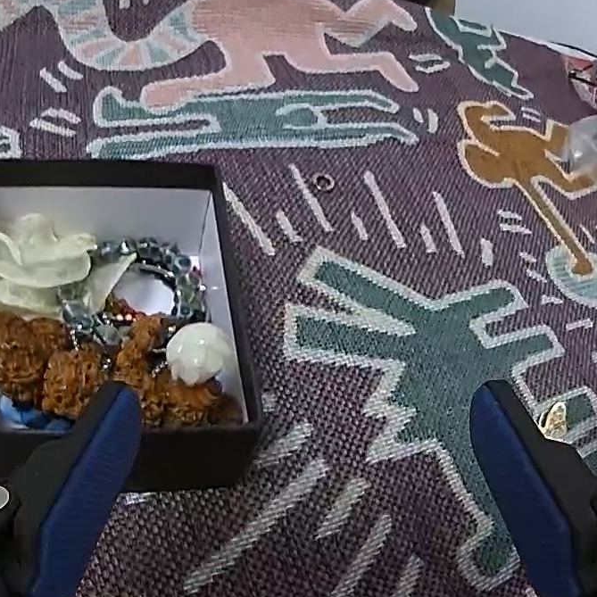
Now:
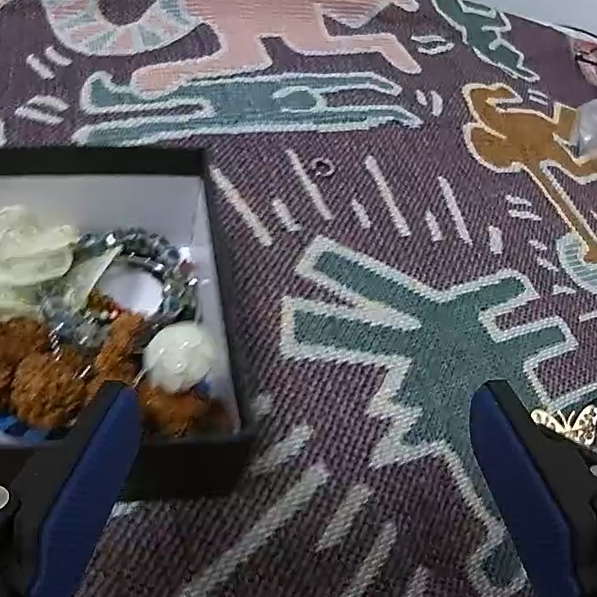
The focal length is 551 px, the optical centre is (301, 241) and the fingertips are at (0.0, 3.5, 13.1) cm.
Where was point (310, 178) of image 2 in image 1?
[311, 192]
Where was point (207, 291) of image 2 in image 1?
[216, 296]
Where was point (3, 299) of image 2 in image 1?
[26, 301]
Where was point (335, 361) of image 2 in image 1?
[334, 364]
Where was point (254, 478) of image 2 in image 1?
[258, 471]
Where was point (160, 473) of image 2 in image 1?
[169, 466]
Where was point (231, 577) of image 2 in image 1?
[237, 562]
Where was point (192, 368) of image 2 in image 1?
[208, 363]
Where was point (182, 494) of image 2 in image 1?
[190, 486]
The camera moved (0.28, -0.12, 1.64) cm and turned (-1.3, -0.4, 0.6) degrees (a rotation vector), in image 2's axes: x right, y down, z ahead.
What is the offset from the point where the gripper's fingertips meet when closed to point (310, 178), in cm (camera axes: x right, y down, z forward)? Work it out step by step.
Same point in image 1: (311, 192)
Lens distortion: small
With the camera's turn undone = (311, 192) rotated by (1.3, 0.4, -0.6) degrees = (314, 179)
Shift in x = 314 − 310 = 4 px, too small to triangulate
Depth by eye ≈ 29.9 cm
Right of the camera = (x − centre x) × depth ÷ focal length = (310 − 301) × 29.9 ÷ 551 = 0.5 cm
Down from the camera = (y − centre y) × depth ÷ focal length = (178 − 241) × 29.9 ÷ 551 = -3.4 cm
From the fingertips = (right, down, depth) − fingertips = (0.5, -3.4, 29.9) − (0.0, 3.5, 13.1) = (0.5, -6.9, 16.8) cm
Between the fingers? no
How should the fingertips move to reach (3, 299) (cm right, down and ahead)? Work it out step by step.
Same point in image 1: (26, 301)
Lens distortion: too large to triangulate
Depth by eye ≈ 16.7 cm
Right of the camera ≈ -10.2 cm
Down from the camera ≈ 2.0 cm
From the fingertips = (right, down, depth) − fingertips = (-10.2, 2.0, 16.7) − (0.0, 3.5, 13.1) = (-10.2, -1.5, 3.6) cm
Between the fingers? no
